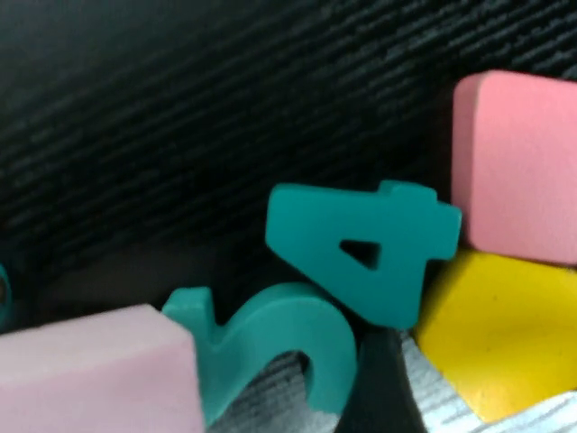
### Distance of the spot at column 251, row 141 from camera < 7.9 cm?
no

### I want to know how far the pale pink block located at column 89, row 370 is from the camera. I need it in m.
0.085 m from the camera.

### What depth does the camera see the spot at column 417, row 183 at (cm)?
11.1 cm or so.

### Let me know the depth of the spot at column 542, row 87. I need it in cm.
About 10.0 cm.

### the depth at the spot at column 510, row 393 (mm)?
Maybe 109 mm.

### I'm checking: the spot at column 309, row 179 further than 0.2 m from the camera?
no

